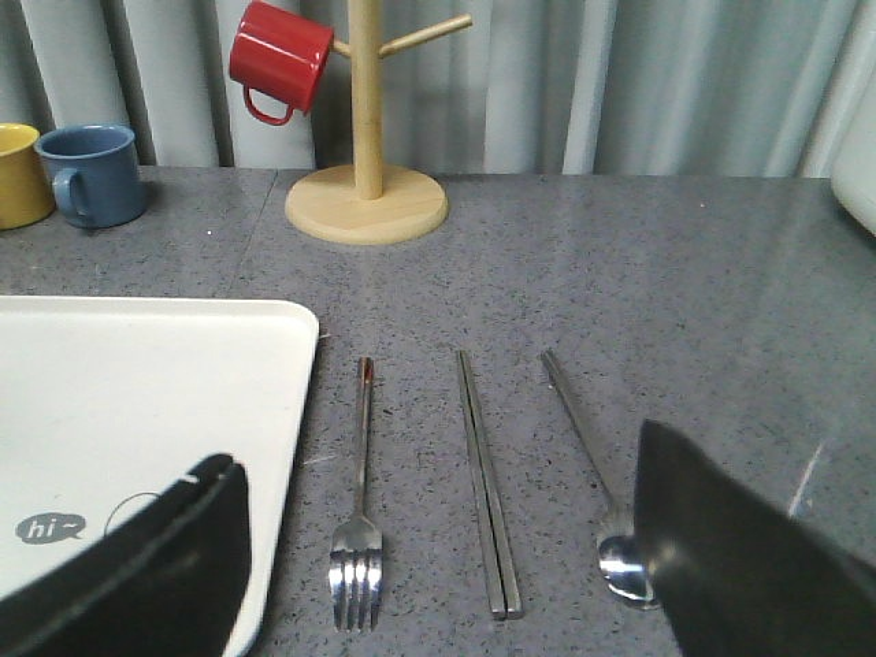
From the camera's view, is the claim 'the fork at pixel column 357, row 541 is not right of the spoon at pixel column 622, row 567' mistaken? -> no
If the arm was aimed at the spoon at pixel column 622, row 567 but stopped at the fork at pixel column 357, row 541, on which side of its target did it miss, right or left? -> left
